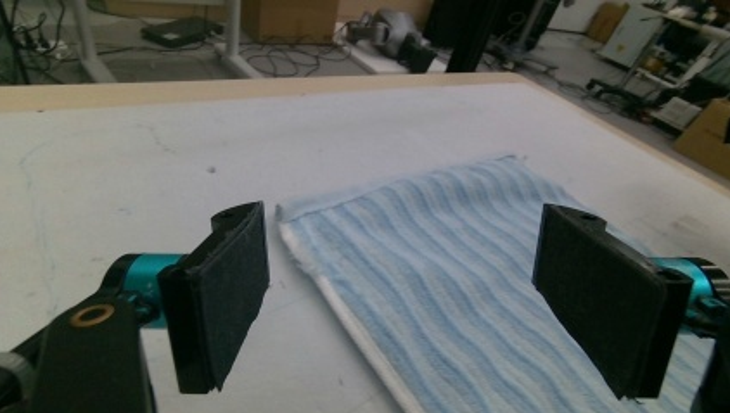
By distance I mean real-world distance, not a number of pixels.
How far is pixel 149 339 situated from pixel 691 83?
3846 millimetres

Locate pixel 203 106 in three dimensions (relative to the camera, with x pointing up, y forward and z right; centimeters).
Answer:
(8.2, 30.6, -13.2)

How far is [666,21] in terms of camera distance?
3327mm

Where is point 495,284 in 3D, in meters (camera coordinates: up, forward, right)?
(-0.048, 0.231, 0.081)

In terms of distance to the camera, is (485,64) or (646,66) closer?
(485,64)

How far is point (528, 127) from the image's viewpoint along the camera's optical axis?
17.76 inches

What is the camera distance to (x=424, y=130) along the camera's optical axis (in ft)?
1.222

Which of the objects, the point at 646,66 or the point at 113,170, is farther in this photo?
the point at 646,66

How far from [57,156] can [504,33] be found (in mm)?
3607

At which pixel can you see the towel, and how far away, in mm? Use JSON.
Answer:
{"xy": [448, 260], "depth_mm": 238}

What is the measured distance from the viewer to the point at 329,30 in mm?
2428

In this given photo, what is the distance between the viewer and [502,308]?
0.217 m

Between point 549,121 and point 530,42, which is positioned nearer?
point 549,121

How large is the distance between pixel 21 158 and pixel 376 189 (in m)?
0.215

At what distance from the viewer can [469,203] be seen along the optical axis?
0.958 ft

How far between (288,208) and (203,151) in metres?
0.079

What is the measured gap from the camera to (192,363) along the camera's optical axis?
0.217 ft

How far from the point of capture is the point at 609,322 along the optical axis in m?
0.072
